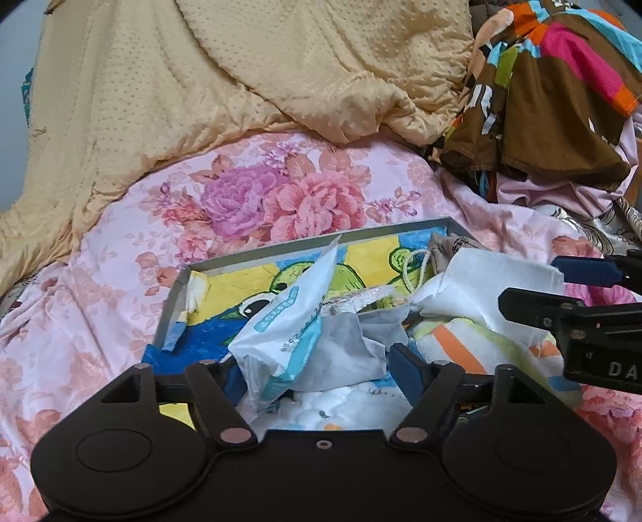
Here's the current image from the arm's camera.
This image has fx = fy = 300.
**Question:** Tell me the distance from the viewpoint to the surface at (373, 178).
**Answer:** Looks like 44.8 centimetres.

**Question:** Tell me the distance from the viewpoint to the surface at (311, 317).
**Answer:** Looks like 13.1 centimetres.

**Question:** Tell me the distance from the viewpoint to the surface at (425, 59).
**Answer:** Looks like 41.2 centimetres.

